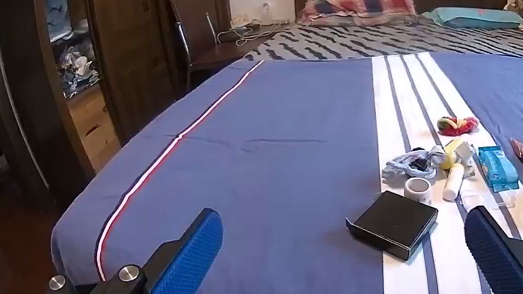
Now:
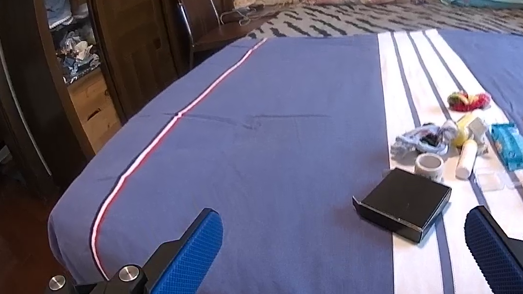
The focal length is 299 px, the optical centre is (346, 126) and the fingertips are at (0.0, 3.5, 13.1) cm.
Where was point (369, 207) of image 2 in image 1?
[361, 228]
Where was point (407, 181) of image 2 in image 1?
[397, 203]
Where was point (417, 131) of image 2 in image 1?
[407, 156]
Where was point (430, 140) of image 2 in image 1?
[419, 164]
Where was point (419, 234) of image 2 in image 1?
[407, 252]
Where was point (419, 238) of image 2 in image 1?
[407, 256]
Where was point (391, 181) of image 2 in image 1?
[381, 203]
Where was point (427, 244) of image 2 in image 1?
[415, 261]
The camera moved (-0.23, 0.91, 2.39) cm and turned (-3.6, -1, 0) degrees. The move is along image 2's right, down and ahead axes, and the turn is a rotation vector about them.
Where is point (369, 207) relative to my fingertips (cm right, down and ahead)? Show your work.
Match in image 1: (361, 228)
Lens distortion: small
Corrected for the turn = (361, 228) rotated by (3.6, 1, 0) degrees = (366, 208)
Disparity in x = 366 − 369 = -3 px, too small to triangulate
Depth by eye ≈ 28.5 cm
Right of the camera ≈ 2.3 cm
Down from the camera ≈ 7.9 cm
From the fingertips = (right, down, depth) − fingertips = (2.3, 7.9, 28.5) − (0.0, 3.5, 13.1) = (2.3, 4.4, 15.4) cm
If I closed now, would that point be between the fingertips? no
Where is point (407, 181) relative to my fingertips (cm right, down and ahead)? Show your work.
Match in image 1: (397, 203)
Lens distortion: small
Corrected for the turn = (397, 203) rotated by (3.6, 1, 0) degrees = (402, 183)
Disparity in x = 402 − 407 = -5 px, too small to triangulate
Depth by eye ≈ 31.0 cm
Right of the camera ≈ 6.5 cm
Down from the camera ≈ 5.8 cm
From the fingertips = (right, down, depth) − fingertips = (6.5, 5.8, 31.0) − (0.0, 3.5, 13.1) = (6.5, 2.3, 17.9) cm
If I closed now, would that point be between the fingertips? no
